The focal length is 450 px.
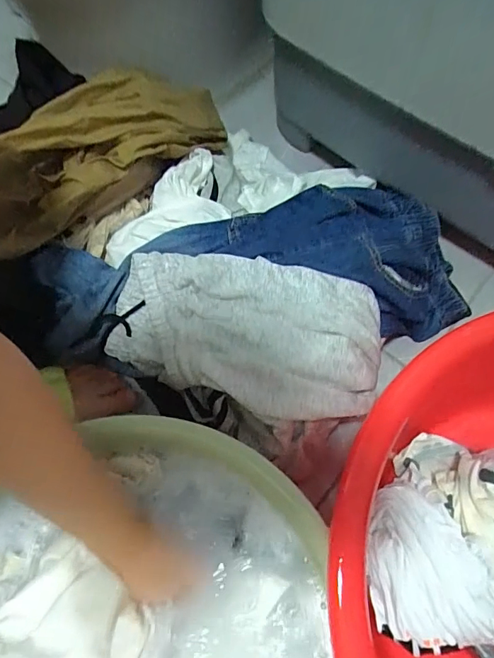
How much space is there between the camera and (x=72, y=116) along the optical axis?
50.0cm

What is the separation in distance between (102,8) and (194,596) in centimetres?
53.1

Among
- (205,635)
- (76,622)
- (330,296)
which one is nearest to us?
(76,622)

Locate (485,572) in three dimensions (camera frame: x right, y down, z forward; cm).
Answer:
(20.5, 20.8, 38.5)

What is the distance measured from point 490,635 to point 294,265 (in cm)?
37.8

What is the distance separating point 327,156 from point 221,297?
322 millimetres

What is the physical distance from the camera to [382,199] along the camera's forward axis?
583 mm

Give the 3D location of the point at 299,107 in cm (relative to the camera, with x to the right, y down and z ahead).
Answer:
(7.2, -30.7, 62.2)

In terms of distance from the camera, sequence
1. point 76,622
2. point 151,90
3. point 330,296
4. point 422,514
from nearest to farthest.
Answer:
1. point 76,622
2. point 422,514
3. point 330,296
4. point 151,90

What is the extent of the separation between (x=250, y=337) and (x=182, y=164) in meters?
0.242

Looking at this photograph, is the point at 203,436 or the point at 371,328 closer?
the point at 203,436

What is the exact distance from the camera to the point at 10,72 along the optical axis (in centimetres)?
68.2

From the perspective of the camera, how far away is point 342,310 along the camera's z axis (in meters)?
0.470

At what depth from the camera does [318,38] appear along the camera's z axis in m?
0.435

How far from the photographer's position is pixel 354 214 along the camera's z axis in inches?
21.52

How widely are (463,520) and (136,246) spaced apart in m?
0.438

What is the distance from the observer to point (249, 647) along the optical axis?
366 mm

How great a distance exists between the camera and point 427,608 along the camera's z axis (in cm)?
39.4

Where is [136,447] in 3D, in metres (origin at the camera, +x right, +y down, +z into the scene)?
(-0.105, 0.112, 0.426)

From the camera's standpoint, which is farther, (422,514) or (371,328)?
(371,328)

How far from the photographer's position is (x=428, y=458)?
1.657 feet

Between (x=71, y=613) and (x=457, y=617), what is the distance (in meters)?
0.320
